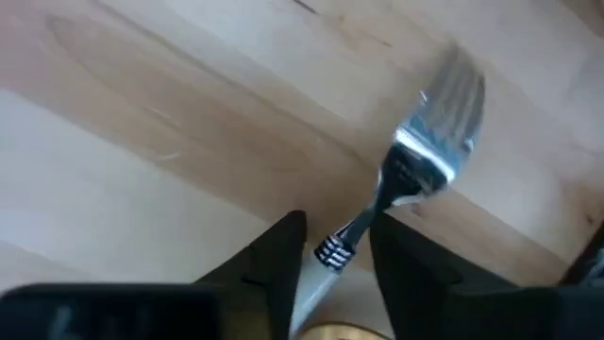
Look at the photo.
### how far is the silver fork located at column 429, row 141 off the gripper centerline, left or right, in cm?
My estimate is 2.6 cm right.

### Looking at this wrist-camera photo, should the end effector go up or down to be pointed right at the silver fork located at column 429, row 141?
Head up to aim at the silver fork located at column 429, row 141.

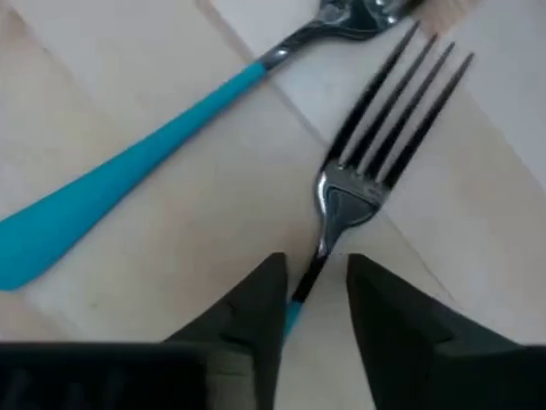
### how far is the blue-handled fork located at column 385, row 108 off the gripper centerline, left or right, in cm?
My estimate is 1.8 cm right.

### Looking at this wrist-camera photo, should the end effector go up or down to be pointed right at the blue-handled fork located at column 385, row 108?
Head up to aim at the blue-handled fork located at column 385, row 108.

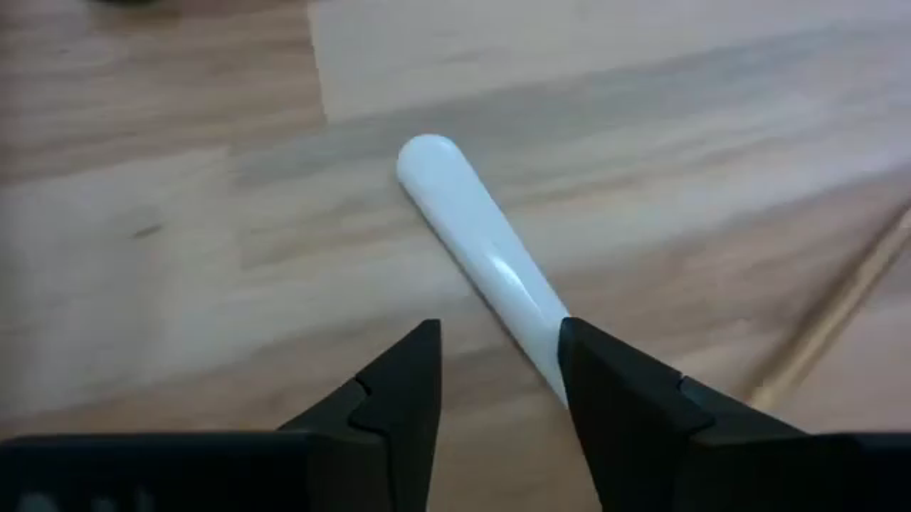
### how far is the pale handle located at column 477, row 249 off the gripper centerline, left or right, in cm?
My estimate is 0.6 cm left.

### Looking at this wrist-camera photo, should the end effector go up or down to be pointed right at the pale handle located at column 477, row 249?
Head up to aim at the pale handle located at column 477, row 249.

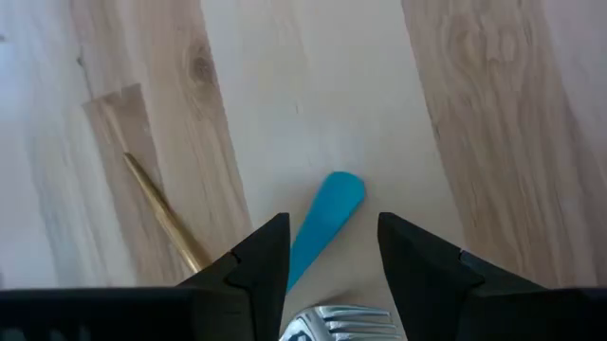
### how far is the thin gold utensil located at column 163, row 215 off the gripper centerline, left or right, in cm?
My estimate is 8.2 cm left.

